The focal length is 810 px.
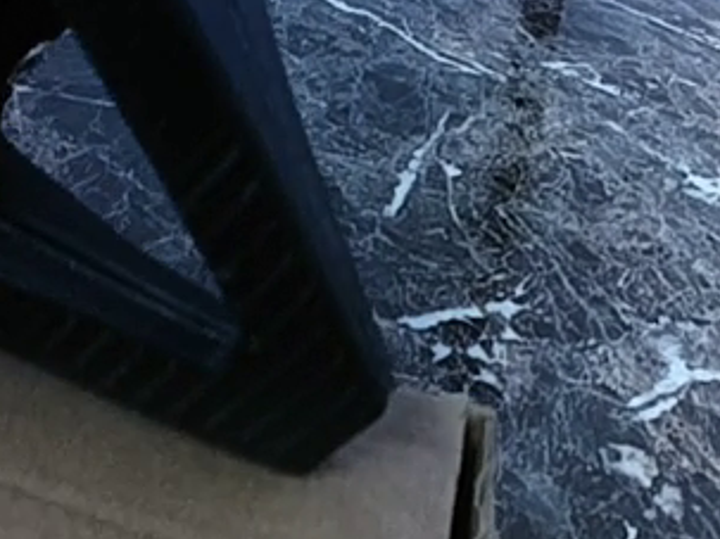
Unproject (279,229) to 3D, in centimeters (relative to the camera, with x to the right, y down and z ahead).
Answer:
(-0.7, -0.4, 7.3)

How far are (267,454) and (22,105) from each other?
0.29m

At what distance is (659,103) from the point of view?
0.38 metres

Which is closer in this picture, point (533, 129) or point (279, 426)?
point (279, 426)

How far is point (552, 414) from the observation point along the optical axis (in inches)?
8.59

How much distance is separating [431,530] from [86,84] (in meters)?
0.31

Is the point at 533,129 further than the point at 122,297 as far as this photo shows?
Yes

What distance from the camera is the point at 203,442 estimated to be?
0.09m

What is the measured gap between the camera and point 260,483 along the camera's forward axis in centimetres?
8.4

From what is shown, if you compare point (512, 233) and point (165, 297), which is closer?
point (165, 297)

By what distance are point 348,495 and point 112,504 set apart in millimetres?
24

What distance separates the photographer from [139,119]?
0.07 metres

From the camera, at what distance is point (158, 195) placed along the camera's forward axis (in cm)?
28.2

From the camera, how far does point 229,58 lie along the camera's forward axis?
0.07m

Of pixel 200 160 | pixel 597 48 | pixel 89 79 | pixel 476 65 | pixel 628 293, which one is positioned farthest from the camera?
pixel 597 48

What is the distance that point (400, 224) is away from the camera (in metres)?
0.28

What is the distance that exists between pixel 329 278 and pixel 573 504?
0.14 meters

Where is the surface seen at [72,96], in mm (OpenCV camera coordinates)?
(-126, -74, 335)

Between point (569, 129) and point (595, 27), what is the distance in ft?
0.46

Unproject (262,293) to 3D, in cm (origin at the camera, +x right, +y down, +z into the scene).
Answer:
(-0.9, 0.2, 7.5)

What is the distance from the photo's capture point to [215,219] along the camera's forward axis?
7.2cm

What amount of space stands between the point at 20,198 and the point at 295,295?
38 mm

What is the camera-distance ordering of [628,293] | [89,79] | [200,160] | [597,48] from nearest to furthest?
[200,160], [628,293], [89,79], [597,48]
